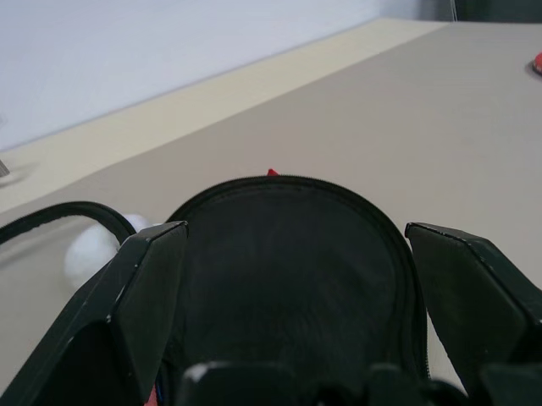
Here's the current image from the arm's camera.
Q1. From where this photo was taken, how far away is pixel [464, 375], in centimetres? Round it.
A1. 7 centimetres

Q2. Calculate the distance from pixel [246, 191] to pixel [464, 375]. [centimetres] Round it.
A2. 22 centimetres

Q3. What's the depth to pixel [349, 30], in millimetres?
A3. 765 millimetres

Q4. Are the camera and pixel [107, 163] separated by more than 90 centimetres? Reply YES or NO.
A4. NO

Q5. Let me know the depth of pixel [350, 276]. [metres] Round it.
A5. 0.20 metres

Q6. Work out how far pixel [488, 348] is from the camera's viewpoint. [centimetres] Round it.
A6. 7 centimetres

